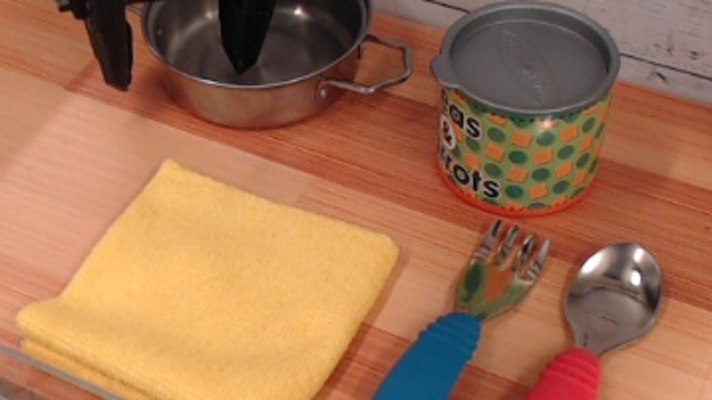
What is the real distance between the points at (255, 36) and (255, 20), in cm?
0.8
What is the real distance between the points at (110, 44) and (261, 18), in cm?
6.4
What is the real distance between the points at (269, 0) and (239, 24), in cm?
1.7
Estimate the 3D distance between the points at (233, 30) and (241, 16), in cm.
1.6
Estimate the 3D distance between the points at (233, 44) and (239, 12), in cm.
2.1
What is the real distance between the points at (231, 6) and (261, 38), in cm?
1.9
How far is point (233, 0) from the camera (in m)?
0.52
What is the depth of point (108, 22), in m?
0.48
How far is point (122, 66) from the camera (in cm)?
50.0
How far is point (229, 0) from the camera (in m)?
0.52
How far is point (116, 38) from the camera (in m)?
0.49
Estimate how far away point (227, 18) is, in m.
0.53
